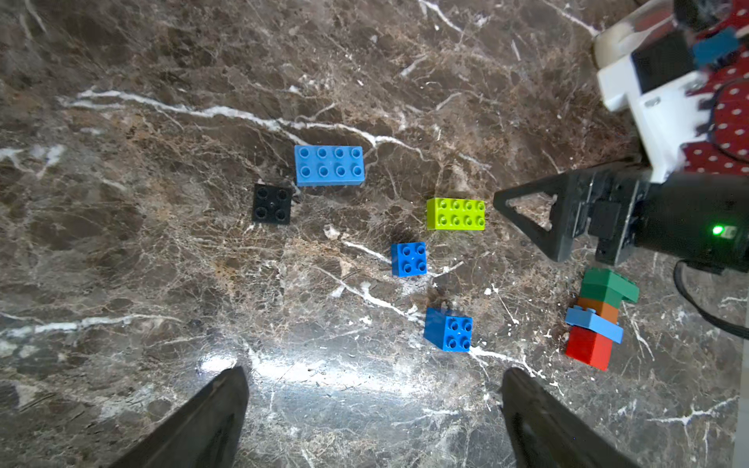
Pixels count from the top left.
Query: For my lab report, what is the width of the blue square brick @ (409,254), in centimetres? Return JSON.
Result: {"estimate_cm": 3.6}
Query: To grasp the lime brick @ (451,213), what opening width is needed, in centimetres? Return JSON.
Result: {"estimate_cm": 3.2}
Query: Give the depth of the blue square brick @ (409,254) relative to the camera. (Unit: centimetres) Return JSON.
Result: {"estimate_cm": 26.5}
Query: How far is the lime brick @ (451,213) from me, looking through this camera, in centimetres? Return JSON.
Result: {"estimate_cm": 28.4}
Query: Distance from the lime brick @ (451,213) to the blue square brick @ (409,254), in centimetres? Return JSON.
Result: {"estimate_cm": 6.5}
